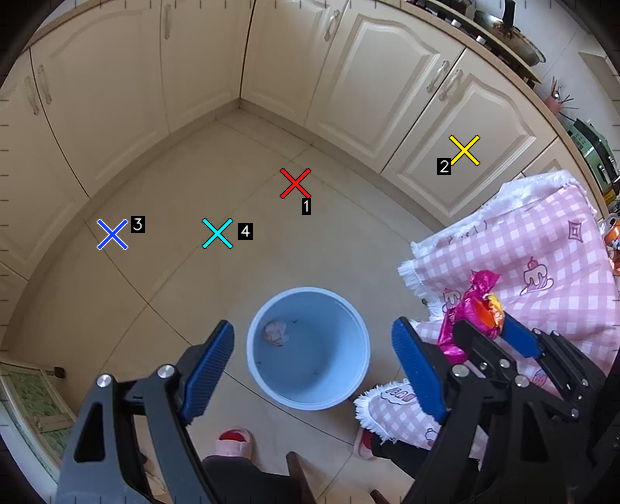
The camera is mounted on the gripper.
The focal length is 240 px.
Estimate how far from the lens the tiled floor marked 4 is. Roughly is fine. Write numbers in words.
Seventy-six centimetres
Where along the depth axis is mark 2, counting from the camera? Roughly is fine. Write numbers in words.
Sixty-six centimetres
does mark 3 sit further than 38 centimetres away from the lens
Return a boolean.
True
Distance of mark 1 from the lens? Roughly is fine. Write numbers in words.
Ninety-three centimetres
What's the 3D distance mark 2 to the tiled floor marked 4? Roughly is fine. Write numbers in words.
Ninety-two centimetres
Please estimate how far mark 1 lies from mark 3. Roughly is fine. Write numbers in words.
Seventy-five centimetres
